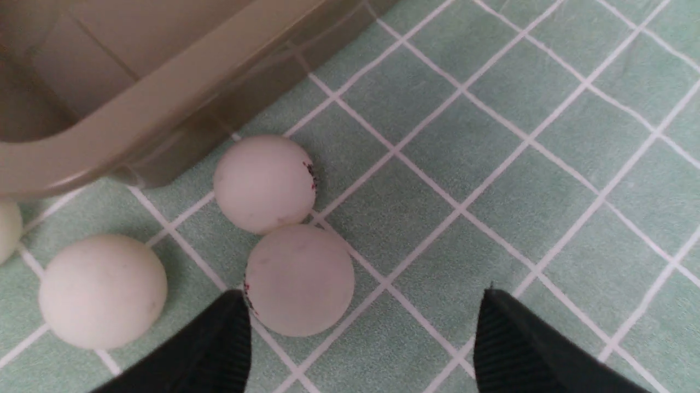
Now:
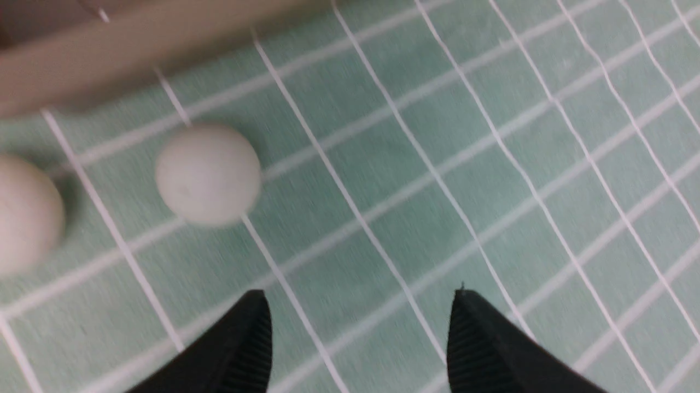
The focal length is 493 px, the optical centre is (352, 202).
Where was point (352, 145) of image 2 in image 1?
[429, 138]
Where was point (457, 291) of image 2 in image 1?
on the gripper
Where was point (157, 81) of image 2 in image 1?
[229, 136]
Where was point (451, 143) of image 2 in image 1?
[539, 106]
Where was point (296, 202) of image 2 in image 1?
[386, 209]
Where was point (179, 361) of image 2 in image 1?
on the gripper
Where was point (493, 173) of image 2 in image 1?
[598, 123]
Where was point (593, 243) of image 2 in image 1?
out of view
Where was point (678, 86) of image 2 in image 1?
out of view
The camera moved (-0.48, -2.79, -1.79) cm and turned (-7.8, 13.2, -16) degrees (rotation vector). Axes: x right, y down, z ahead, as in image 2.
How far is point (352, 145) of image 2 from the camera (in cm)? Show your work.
Same point in image 1: (429, 138)
Lens distortion: small
Without the rotation = (429, 138) rotated by (7.8, -13.2, 16) degrees = (341, 78)
Disparity in y = 78 − 145 = -67 px
Pixels from centre = 78 − 202 = -124 px
Depth = (focal length × move down − pixels from centre × move ahead) ÷ disparity = (493 × (-2.79) − (-124) × (-1.79)) ÷ (-67) = (-1375.47 − 221.96) ÷ (-67) = -1597.43 ÷ (-67) = 23.8 cm
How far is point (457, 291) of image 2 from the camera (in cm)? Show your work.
Same point in image 1: it moves with the camera, so can't triangulate
Estimated depth ≈ 11.4 cm
